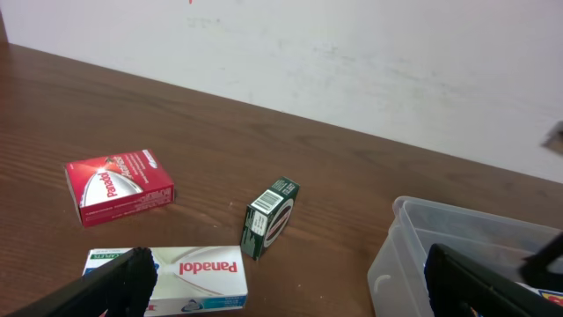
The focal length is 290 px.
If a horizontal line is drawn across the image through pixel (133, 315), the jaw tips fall above it.
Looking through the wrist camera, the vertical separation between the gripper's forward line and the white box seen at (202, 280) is 4.5 inches down.
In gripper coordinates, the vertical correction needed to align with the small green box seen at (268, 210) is 3.3 inches down.
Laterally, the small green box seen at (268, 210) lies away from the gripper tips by 0.5 inches to the left.
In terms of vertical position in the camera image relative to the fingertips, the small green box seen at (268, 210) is further up.
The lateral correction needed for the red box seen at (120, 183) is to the left.
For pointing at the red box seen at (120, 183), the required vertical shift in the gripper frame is down.
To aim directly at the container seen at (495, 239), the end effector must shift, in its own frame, down.
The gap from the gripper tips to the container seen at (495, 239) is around 11.1 inches.
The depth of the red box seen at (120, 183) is 11.4 inches.
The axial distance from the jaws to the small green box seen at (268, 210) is 5.6 inches.
